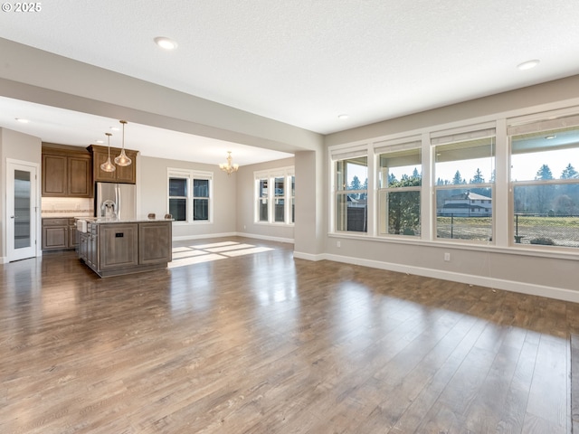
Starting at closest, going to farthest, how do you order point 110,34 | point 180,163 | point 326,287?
point 110,34 → point 326,287 → point 180,163

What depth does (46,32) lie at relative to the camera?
8.65 feet

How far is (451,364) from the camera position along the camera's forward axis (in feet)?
7.08

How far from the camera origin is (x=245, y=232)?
36.3ft

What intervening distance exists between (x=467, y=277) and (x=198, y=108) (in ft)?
15.5

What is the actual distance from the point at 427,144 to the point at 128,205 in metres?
7.65

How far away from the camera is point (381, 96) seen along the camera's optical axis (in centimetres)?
416

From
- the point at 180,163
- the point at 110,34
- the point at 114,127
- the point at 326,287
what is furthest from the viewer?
the point at 180,163

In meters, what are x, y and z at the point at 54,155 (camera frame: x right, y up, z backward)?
(-5.91, 1.54, -7.24)

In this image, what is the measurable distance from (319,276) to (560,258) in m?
3.21

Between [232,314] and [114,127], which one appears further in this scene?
[114,127]

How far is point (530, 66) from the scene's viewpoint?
329 cm

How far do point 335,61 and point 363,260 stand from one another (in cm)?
374

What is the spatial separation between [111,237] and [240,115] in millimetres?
2989

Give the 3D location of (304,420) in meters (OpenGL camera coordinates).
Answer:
(0.08, -1.12, -1.58)

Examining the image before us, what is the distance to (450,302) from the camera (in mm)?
3559

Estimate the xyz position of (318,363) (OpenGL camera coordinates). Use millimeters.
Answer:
(222, -1102, -2170)

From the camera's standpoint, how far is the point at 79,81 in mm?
3139

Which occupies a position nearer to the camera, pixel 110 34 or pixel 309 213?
pixel 110 34

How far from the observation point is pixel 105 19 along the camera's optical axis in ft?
8.09

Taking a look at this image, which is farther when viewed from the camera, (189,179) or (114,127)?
(189,179)

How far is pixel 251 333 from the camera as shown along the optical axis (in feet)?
8.80

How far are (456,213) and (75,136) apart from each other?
8064mm
